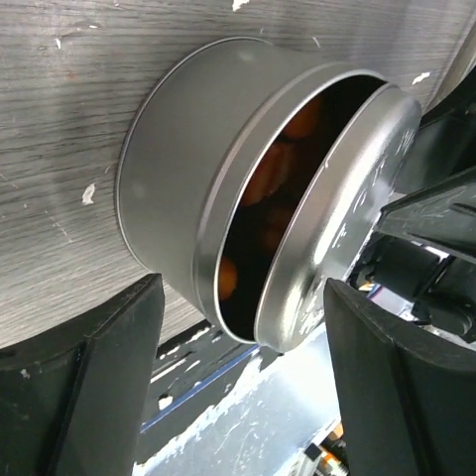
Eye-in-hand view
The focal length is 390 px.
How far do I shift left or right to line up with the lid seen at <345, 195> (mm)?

36 right

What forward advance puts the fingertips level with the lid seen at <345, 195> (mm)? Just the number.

16

